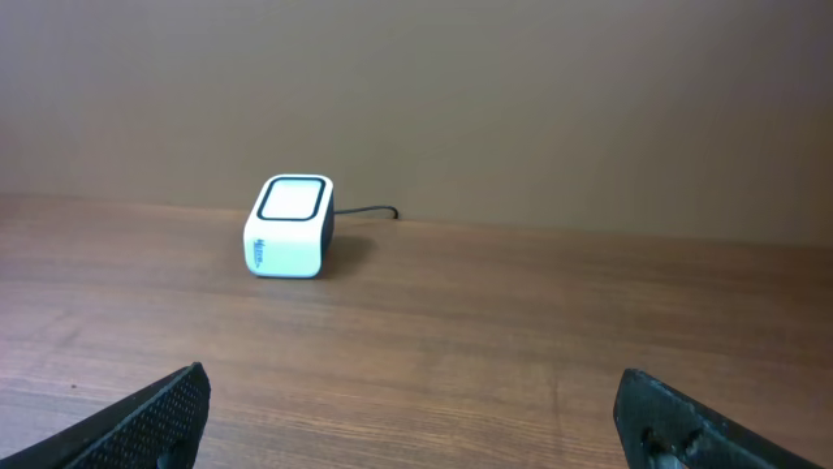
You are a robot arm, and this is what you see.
How far do I need to slide sideways to line up with the white barcode scanner located at (288, 232) in cm? Return JSON. Count right as positive.
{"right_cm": -14.3}
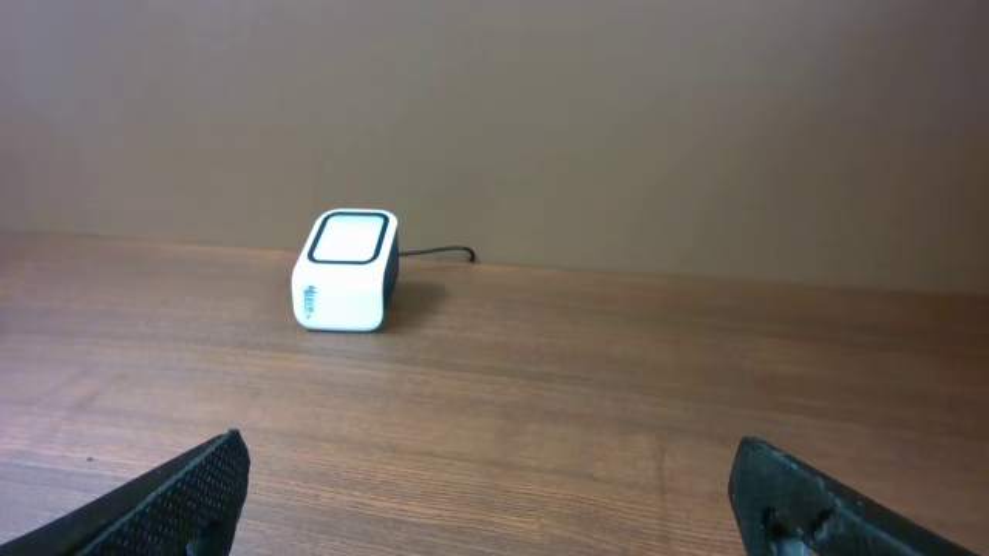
How far do I need to slide sideways to line up with the boxy white scanner located at (345, 275) in cm? Return JSON. Positive means right.
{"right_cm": -14.1}
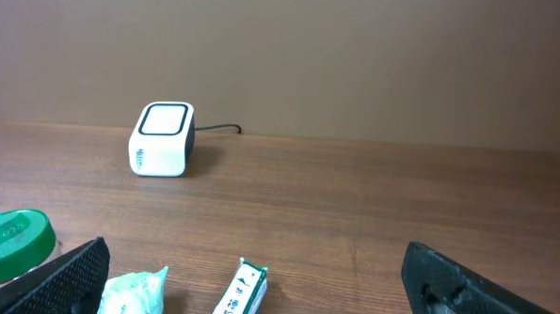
How far do I need to slide sideways to line up with the white barcode scanner located at (161, 140) in cm? Return JSON. Count right as positive.
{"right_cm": -15.1}
